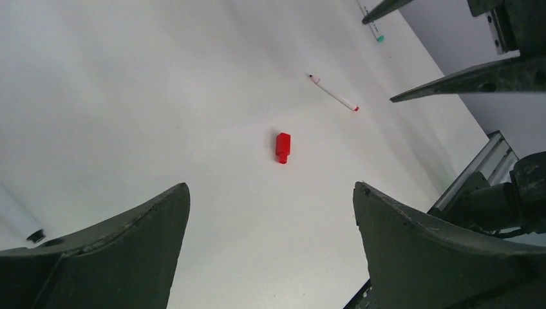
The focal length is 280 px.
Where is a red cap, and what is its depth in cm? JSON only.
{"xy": [283, 138], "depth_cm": 30.5}
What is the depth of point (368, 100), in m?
0.432
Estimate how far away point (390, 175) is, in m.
0.385
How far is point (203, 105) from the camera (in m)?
0.284
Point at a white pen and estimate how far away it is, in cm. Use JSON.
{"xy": [315, 80], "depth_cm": 38.7}
